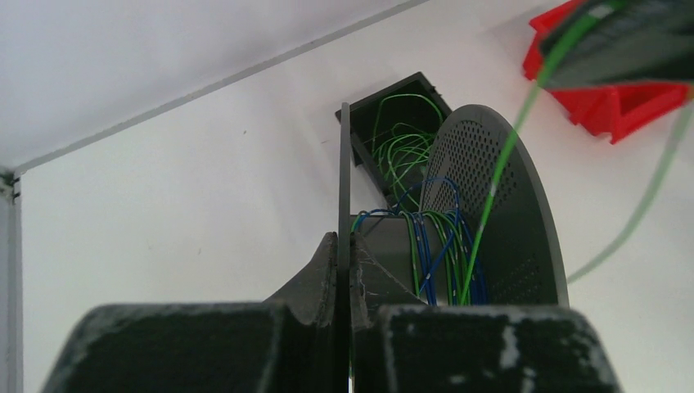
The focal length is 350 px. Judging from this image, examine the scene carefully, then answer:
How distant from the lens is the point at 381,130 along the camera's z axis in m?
0.484

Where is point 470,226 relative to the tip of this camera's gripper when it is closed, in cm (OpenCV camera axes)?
(6.0, -0.4, 1.8)

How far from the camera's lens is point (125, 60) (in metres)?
0.500

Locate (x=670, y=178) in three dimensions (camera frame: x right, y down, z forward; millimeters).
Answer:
(388, -23, 420)

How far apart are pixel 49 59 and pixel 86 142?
14.8cm

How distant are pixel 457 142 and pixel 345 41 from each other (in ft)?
1.499

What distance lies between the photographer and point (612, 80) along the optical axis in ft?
0.322

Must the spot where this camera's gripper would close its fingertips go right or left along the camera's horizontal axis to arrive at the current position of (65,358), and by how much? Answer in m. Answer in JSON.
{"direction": "left", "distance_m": 0.024}

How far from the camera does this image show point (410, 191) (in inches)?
16.68

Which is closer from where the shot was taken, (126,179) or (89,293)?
(89,293)

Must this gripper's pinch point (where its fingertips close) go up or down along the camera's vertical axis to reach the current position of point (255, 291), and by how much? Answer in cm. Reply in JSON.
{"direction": "down", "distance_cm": 9.7}

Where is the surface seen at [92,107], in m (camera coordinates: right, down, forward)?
(-0.397, -0.139, 0.540)

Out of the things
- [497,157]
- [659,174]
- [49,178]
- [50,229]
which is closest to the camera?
[497,157]

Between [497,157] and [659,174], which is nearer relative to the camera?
[497,157]

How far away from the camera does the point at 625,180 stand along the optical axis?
1.396 feet

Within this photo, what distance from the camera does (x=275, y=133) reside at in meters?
0.520

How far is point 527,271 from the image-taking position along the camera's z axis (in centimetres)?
12.1

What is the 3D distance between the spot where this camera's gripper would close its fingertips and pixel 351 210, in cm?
30.6

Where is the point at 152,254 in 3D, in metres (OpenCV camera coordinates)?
(-0.261, 0.075, 0.464)

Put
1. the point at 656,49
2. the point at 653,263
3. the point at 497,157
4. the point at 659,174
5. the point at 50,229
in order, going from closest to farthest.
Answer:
the point at 656,49 < the point at 497,157 < the point at 653,263 < the point at 659,174 < the point at 50,229

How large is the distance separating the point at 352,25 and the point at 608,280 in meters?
0.518

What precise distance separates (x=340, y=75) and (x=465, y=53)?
0.194 metres

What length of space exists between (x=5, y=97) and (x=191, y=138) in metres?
0.240

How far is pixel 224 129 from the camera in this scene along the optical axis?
534 millimetres

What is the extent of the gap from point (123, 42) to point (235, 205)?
0.894 ft

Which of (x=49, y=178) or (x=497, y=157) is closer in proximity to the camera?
(x=497, y=157)

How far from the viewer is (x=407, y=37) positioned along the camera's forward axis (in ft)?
1.856
